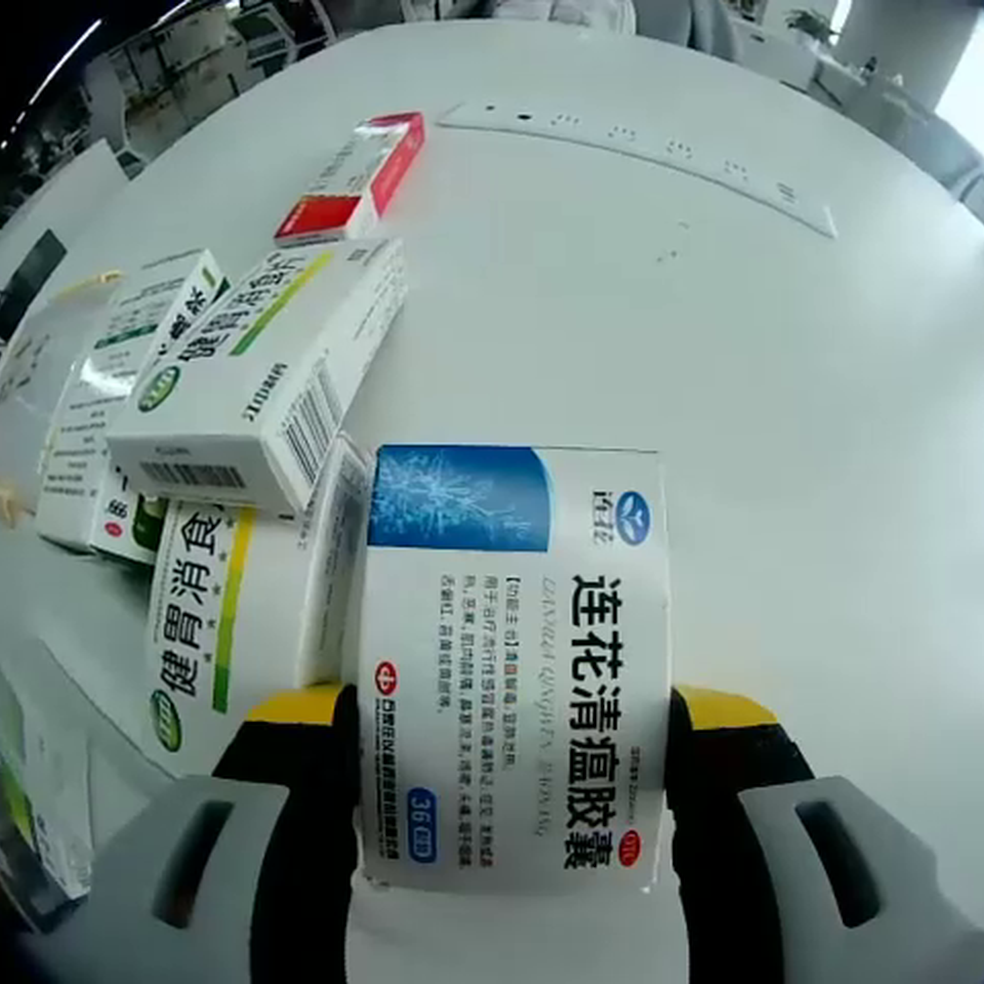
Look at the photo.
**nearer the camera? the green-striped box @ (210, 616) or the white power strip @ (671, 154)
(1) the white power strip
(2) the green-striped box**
(2) the green-striped box

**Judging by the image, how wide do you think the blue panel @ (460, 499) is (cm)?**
2.6 centimetres

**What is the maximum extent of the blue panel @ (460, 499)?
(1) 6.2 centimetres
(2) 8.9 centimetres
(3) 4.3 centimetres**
(3) 4.3 centimetres

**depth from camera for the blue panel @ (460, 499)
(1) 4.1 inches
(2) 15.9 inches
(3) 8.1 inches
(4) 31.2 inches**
(1) 4.1 inches

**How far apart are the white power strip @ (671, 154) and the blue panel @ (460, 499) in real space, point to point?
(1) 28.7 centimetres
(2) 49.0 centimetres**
(1) 28.7 centimetres

